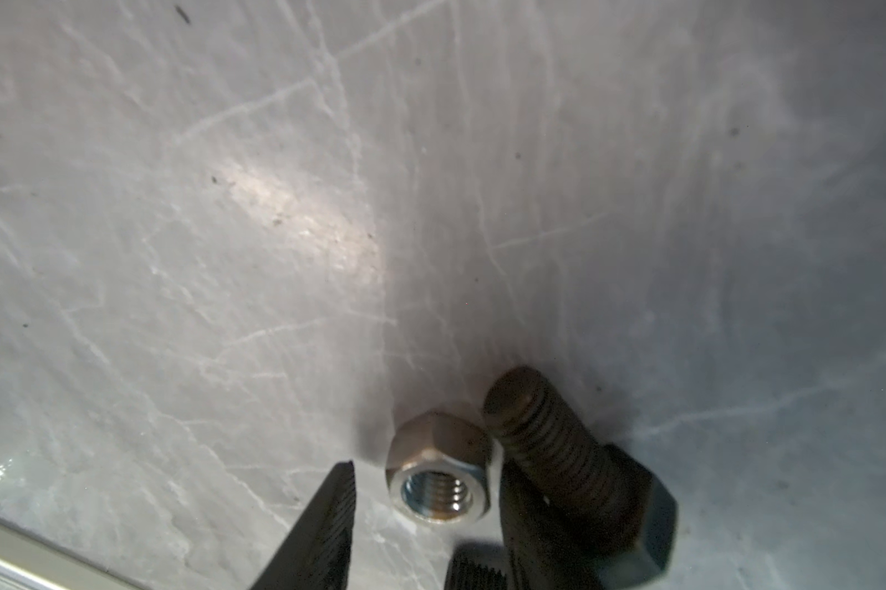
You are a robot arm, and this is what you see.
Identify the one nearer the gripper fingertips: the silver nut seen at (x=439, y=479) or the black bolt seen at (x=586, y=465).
the silver nut
